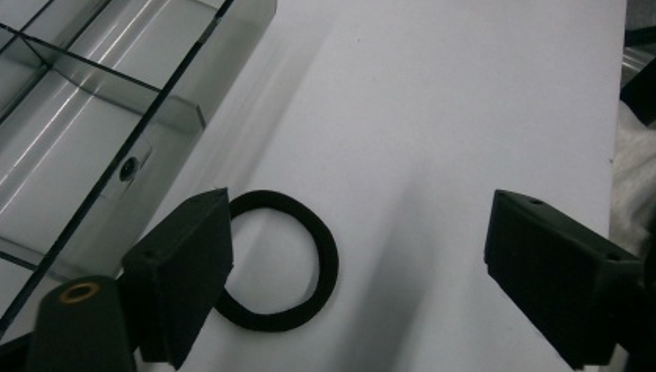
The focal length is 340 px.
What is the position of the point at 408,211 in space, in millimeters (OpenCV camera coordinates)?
(32, 10, 134)

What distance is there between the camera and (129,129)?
5.00 inches

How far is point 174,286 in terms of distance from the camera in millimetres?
64

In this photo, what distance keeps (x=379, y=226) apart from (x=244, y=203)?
0.168 ft

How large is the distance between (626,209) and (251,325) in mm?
291

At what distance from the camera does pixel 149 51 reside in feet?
0.46

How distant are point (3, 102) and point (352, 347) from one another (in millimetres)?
143

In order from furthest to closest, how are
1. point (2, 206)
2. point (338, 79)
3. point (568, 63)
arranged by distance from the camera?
point (568, 63) → point (338, 79) → point (2, 206)

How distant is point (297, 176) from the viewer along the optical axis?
0.13m

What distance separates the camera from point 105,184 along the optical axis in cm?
7.7

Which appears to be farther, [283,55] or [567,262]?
[283,55]

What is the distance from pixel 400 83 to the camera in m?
0.15

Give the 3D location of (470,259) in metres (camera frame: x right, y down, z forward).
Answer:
(0.055, 0.029, 0.131)

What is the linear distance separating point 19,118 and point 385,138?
135 millimetres

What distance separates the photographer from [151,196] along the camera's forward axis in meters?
0.11

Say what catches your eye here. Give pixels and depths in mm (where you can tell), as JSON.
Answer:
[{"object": "compartment box", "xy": [91, 116], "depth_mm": 126}, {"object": "hair tie", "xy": [283, 261]}]

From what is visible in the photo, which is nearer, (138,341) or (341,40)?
(138,341)

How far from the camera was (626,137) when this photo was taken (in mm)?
279
